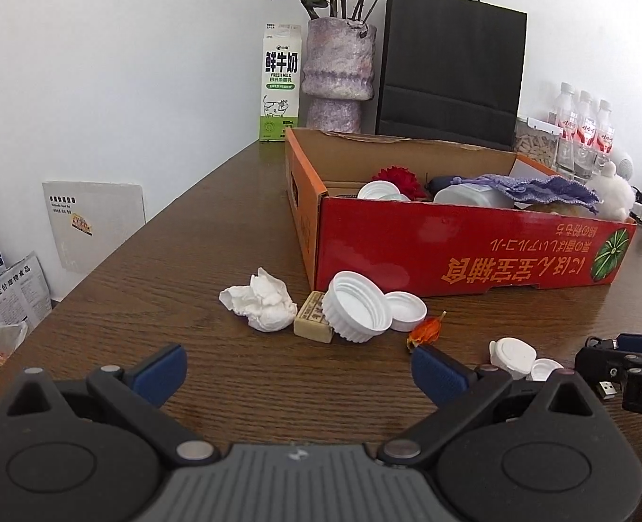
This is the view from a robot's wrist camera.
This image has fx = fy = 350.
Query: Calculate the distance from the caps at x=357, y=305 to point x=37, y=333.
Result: Approx. 7.8 in.
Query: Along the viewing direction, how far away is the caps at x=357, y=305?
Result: Approx. 7.5 in.
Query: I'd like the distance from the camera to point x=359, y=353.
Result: Approx. 7.5 in.
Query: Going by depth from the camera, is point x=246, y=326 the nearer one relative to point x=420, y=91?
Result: Yes.
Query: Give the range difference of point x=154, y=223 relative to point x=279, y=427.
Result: Approx. 6.4 in.
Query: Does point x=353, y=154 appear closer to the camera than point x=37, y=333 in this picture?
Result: No.
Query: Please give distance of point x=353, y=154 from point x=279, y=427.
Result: Approx. 13.0 in.
